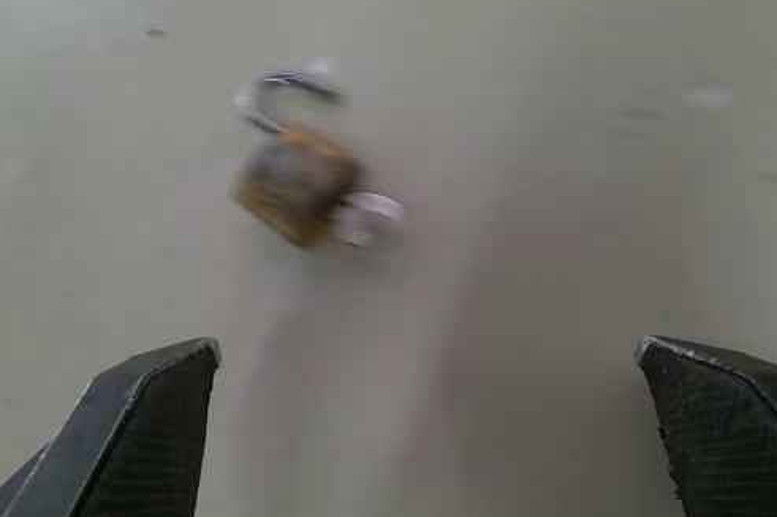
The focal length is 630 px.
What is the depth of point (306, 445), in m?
0.112
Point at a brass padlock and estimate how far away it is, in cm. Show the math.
Position in the image: (295, 184)
Edge pixels: (251, 158), (356, 161)
Span in pixels = √((356 − 251)² + (161 − 158)²) = 105 px
True span ≈ 2.2 cm
Depth = focal length × true span ÷ span in pixels = 630 × 2.2 ÷ 105 = 13.2 cm
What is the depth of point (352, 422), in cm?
11.1
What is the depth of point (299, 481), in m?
0.110
